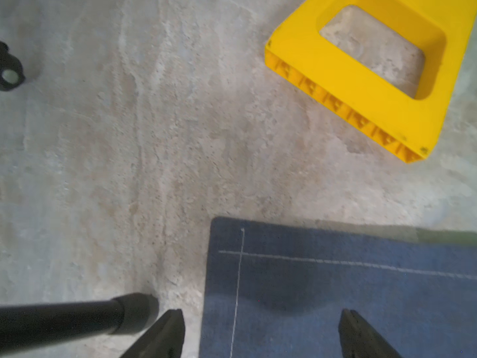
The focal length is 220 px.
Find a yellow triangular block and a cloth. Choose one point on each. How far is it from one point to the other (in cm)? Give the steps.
Yellow triangular block: at (366, 73), depth ~ 10.8 cm
Cloth: at (400, 320), depth ~ 11.7 cm
Difference across the image ~ 12.1 cm
Depth difference = 11.7 - 10.8 = 0.9 cm
Distance = sqrt(difference across the image**2 + depth difference**2) = sqrt(12.1**2 + 0.9**2) = 12.1 cm
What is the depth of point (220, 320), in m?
0.119
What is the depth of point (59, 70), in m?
0.122
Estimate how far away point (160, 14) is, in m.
0.122
